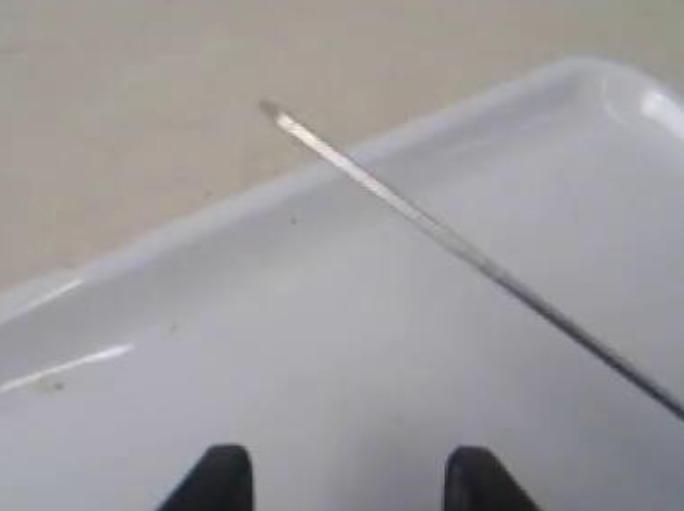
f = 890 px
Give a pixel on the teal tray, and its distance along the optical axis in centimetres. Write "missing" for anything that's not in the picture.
missing
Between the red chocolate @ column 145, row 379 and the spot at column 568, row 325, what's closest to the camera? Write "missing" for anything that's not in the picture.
missing
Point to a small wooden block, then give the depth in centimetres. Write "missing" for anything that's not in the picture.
missing
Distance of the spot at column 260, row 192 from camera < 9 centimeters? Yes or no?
No.
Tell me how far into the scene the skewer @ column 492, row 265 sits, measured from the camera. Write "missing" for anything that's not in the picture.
I'd say 22.9 centimeters.
